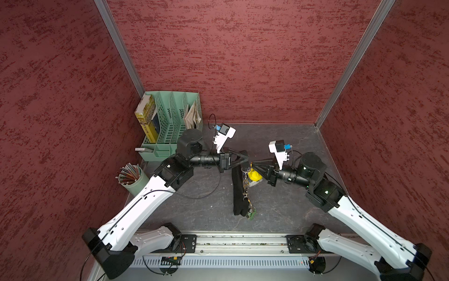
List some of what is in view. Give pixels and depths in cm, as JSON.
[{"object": "yellow book", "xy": [143, 113], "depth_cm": 92.2}]
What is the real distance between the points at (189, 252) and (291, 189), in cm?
58.8
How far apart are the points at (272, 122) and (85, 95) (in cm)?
106.7
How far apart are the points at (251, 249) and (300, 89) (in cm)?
91.9
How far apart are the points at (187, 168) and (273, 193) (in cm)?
58.0
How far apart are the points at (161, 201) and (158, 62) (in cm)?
77.5
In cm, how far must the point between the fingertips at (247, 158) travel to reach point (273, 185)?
12.4
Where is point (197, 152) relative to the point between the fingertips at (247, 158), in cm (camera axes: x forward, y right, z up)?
-7.7, -15.4, 2.5
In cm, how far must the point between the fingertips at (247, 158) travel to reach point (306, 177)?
18.8
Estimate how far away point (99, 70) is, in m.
0.725
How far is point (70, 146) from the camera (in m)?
0.595
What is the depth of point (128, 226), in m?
0.394
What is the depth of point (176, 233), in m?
0.656
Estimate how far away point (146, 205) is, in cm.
42.1
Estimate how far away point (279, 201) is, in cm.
88.6
